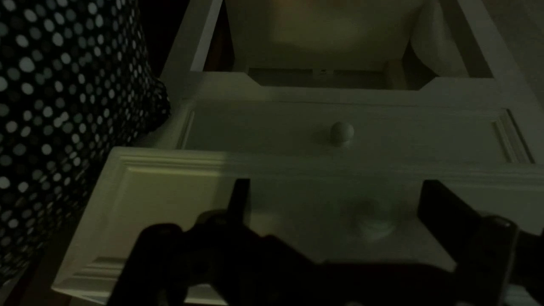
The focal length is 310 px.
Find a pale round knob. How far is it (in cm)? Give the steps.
Location: (342, 131)
Endpoints: (330, 133), (353, 133)
Size in pixels = 353 − 330 = 23 px
True size ≈ 1.9 cm
Depth = focal length × true size ÷ size in pixels = 310 × 1.9 ÷ 23 = 25.6 cm
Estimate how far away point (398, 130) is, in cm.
27.5
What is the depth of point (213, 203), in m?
0.167
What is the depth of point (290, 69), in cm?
70.3
